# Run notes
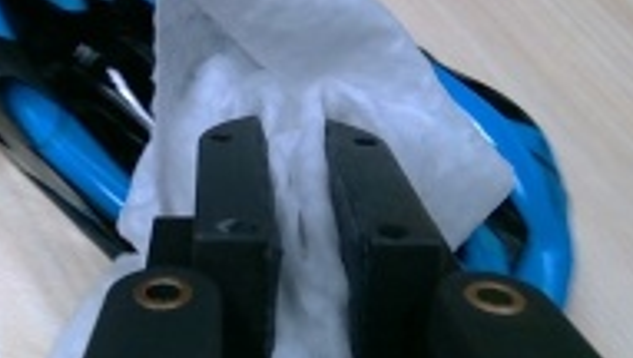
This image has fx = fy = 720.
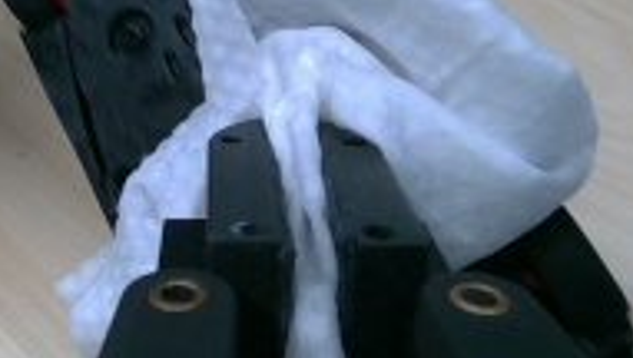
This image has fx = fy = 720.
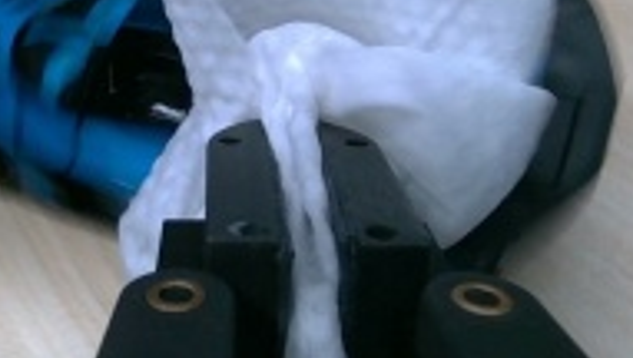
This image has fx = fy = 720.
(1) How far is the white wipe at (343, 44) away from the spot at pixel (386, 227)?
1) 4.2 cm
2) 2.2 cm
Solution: 1)
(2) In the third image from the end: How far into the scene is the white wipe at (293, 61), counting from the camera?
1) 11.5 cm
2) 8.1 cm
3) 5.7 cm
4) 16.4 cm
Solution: 1)
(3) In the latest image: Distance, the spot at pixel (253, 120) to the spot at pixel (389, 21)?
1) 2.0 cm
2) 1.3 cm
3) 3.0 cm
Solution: 3)
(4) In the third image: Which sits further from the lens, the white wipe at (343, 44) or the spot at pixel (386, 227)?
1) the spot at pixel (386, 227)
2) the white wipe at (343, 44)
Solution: 2)
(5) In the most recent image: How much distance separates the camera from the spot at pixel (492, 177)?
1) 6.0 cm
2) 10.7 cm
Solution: 2)
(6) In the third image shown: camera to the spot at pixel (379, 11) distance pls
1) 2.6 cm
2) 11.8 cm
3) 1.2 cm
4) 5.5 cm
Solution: 2)
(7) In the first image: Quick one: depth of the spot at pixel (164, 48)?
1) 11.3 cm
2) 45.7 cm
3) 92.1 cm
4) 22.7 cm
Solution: 1)
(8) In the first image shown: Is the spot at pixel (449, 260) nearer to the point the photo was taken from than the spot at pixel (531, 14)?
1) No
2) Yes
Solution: 2)
